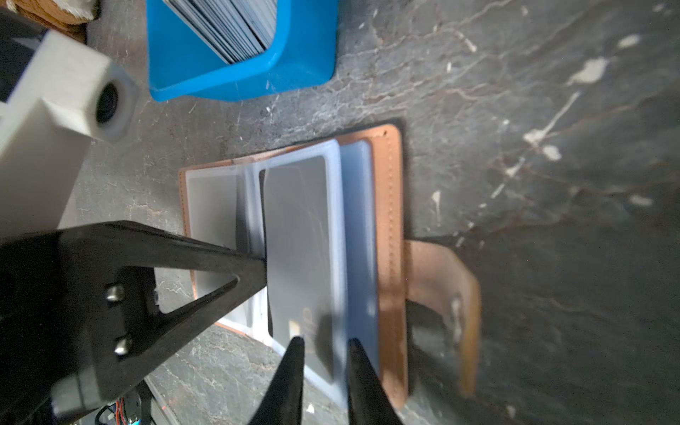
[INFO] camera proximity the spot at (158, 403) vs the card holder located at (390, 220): the card holder located at (390, 220)
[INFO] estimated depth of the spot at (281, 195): 11 centimetres
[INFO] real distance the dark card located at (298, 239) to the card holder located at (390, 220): 4 centimetres
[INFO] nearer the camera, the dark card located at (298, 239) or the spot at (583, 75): the spot at (583, 75)
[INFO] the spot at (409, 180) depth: 9 centimetres
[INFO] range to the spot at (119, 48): 25 centimetres
